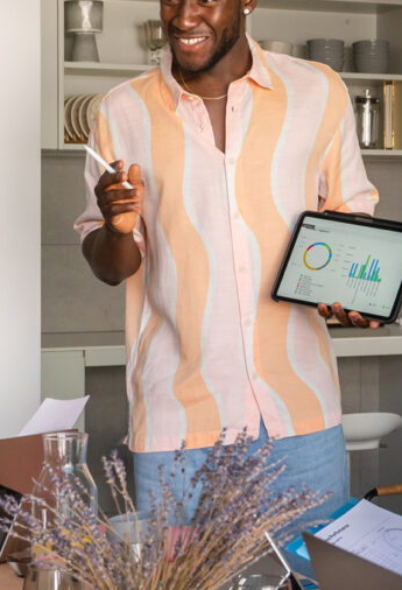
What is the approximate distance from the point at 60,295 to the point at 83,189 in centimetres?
46

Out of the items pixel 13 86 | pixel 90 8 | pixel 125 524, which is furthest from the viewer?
pixel 90 8

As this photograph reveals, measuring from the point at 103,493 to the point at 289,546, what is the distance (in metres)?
3.55

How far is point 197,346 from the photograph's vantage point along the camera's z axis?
241cm

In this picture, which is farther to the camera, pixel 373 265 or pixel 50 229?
pixel 50 229

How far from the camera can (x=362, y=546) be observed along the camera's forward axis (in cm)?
171

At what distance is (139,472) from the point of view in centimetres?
241

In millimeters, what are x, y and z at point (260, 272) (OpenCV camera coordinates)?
(112, -43, 2432)

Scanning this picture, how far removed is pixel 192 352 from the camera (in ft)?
7.91

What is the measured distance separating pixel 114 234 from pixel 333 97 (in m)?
0.53

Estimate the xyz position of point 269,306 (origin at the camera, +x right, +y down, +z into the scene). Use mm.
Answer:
(130, 21, 2448)

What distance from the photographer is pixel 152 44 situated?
5.05 m

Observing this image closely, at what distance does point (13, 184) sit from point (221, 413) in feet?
5.07

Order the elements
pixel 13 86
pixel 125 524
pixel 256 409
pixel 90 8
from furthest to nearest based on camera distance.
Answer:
pixel 90 8 > pixel 13 86 > pixel 256 409 > pixel 125 524

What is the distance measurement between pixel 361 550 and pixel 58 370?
125 inches

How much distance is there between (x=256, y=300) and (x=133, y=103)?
17.8 inches

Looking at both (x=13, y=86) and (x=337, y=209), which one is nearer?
(x=337, y=209)

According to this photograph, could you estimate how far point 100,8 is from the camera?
4.92m

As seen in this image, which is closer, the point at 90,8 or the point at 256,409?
the point at 256,409

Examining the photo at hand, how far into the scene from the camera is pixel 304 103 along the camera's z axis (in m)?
2.50

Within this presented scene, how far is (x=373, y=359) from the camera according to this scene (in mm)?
5920

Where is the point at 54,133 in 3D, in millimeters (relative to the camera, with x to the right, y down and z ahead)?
(-552, -606, 4837)

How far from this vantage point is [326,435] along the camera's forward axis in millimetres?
2447
